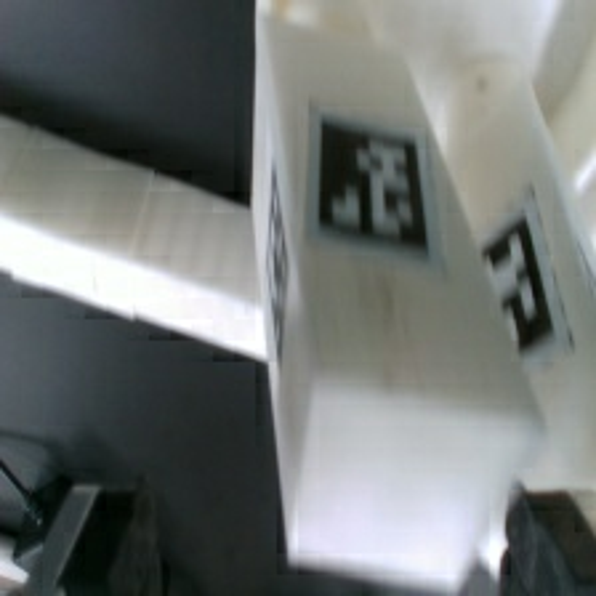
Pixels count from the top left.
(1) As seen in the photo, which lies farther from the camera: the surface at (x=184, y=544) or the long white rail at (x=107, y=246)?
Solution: The surface at (x=184, y=544).
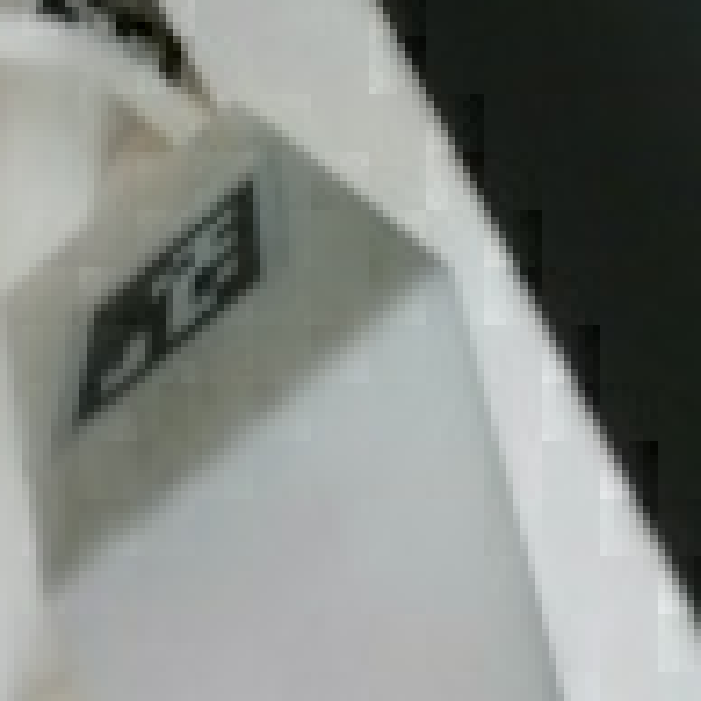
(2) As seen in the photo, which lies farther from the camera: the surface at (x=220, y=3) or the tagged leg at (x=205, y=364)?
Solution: The surface at (x=220, y=3).
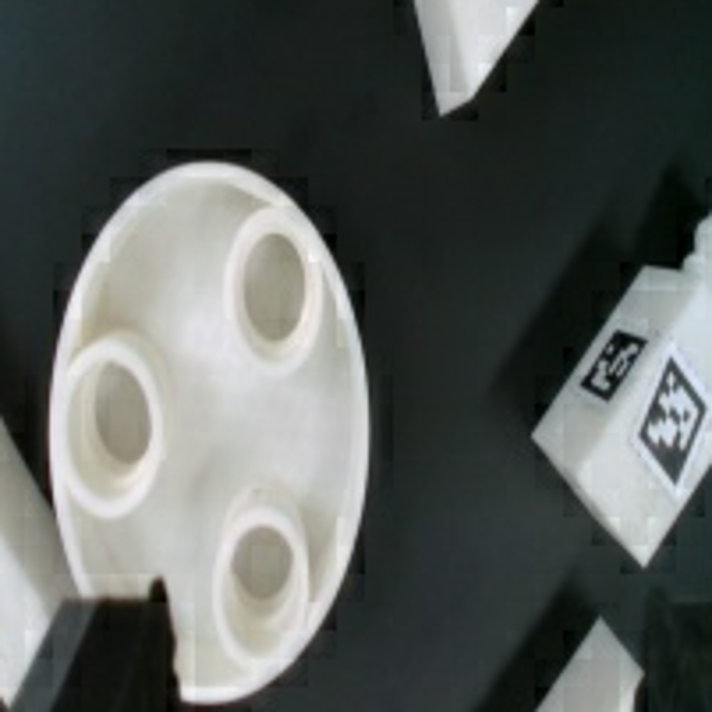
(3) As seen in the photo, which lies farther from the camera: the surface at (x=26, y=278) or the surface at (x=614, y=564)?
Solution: The surface at (x=614, y=564).
